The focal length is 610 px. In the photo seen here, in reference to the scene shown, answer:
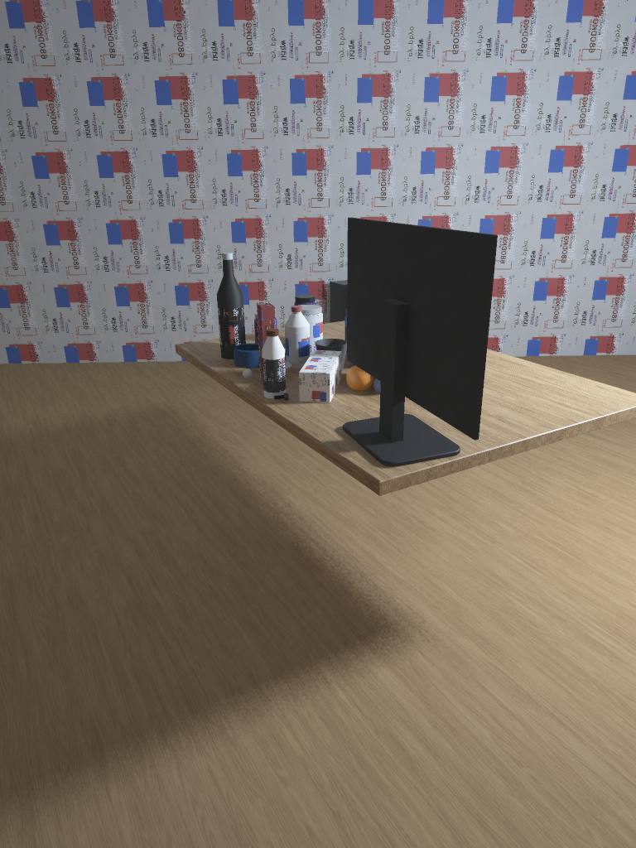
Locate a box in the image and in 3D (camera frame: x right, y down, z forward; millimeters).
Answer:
[320,376], at (5, -111, 1424)

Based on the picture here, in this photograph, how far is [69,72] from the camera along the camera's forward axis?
11.533ft

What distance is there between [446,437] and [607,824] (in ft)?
2.585

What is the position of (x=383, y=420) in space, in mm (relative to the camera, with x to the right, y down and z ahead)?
(131, -7, 1216)

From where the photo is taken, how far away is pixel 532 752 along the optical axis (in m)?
1.300

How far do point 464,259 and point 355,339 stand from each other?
449mm

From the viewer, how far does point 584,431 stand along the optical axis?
1.328 metres

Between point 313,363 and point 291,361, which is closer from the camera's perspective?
point 313,363

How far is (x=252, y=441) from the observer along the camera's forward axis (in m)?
2.863

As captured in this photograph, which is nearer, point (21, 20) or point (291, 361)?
point (291, 361)

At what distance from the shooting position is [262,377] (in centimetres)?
160.4

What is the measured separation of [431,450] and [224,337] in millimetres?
850

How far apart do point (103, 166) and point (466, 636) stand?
3422 millimetres

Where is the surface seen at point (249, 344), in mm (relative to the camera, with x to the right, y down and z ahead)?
(-199, -233, 1781)

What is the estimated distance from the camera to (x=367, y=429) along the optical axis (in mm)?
1263

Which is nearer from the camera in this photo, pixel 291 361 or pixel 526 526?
pixel 291 361

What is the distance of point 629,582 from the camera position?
1839 millimetres

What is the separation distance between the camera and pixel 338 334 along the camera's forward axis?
6.846ft
